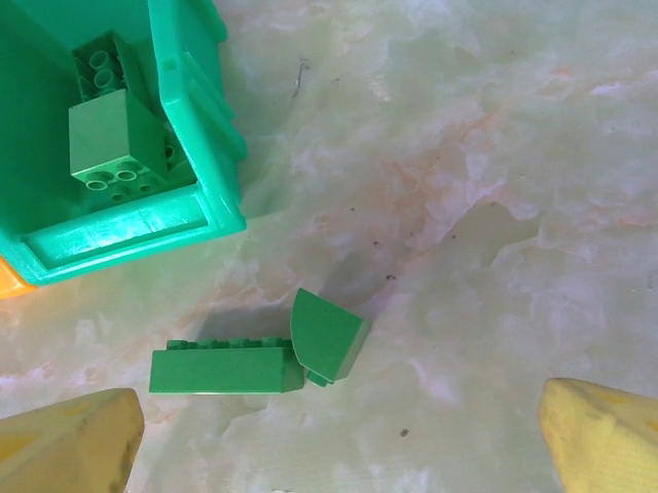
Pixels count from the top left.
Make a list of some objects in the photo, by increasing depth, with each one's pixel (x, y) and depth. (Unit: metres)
- green toy brick: [327, 339]; 0.168 m
- green toy brick: [266, 365]; 0.172 m
- green plastic bin: [119, 143]; 0.184 m
- green toy brick: [116, 144]; 0.184 m
- orange plastic bin: [11, 285]; 0.204 m
- green toy brick: [180, 173]; 0.218 m
- green toy brick: [106, 64]; 0.244 m

